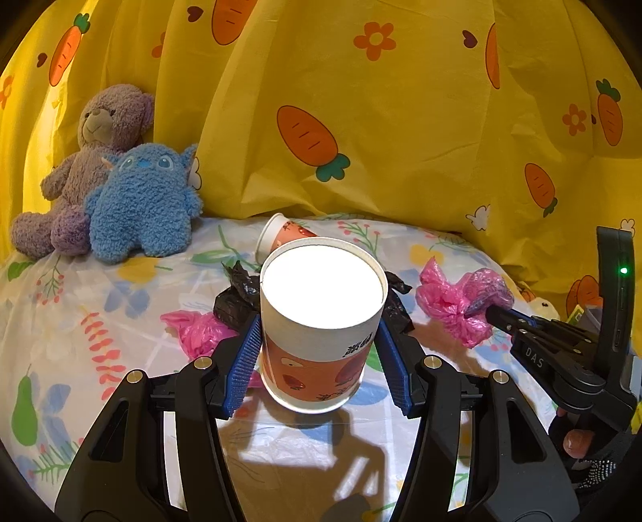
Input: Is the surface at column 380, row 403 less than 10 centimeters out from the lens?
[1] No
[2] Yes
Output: 1
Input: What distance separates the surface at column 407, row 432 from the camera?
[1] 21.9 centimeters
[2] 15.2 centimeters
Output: 2
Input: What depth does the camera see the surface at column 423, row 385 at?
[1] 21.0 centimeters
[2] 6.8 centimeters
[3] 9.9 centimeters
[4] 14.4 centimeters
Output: 2
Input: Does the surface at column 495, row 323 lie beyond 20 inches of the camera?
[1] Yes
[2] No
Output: 2
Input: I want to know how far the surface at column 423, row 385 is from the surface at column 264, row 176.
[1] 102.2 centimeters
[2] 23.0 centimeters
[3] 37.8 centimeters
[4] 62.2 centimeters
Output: 3
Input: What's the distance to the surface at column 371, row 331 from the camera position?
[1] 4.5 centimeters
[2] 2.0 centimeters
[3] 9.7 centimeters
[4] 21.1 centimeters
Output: 3
